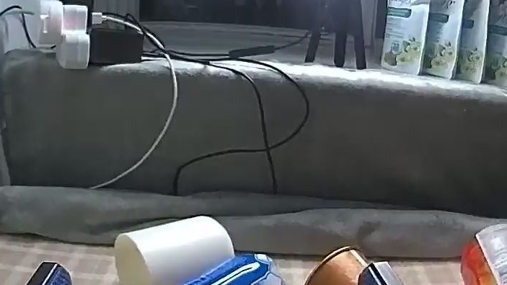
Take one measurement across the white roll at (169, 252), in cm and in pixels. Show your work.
True span ≈ 10.9 cm
Endpoints: (117, 270), (227, 234)
Span in pixels = sqrt((227 - 117)^2 + (270 - 234)^2) = 116 px
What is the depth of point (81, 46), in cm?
47.5
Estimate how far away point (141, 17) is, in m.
1.26
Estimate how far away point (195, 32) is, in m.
1.24
